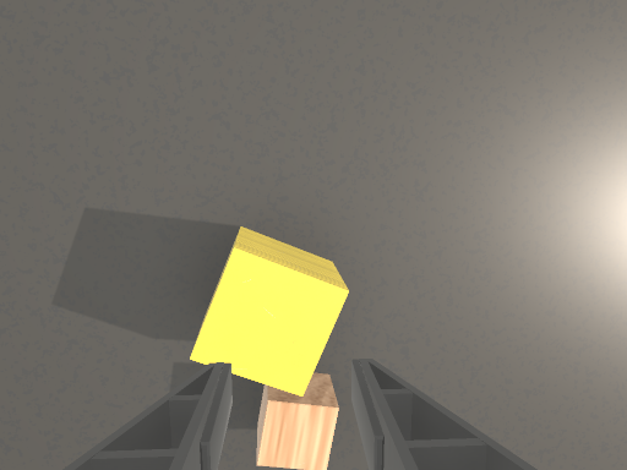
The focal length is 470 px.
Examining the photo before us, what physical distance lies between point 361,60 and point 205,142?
8.5 cm

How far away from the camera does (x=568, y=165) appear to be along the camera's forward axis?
0.246 meters

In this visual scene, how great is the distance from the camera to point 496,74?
23.3cm

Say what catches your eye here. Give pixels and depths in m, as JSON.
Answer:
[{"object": "cube", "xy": [271, 312], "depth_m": 0.192}]

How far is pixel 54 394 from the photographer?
241mm

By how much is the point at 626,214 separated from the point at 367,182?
0.144 meters

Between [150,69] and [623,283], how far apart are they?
27.3 centimetres

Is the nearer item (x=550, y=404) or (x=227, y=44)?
(x=227, y=44)

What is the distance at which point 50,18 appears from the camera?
8.22 inches

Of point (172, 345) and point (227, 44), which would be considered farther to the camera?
point (172, 345)

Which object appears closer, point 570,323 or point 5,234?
point 5,234

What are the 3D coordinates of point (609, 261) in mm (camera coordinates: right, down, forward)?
(163, 15, 258)

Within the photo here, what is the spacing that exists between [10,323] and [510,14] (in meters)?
0.289

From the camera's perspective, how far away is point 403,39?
0.225m

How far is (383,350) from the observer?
10.03 inches

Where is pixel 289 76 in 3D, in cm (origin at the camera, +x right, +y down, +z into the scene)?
(-1.1, -7.6, 22.3)

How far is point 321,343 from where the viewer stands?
196 mm

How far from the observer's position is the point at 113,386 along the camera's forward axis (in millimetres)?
243
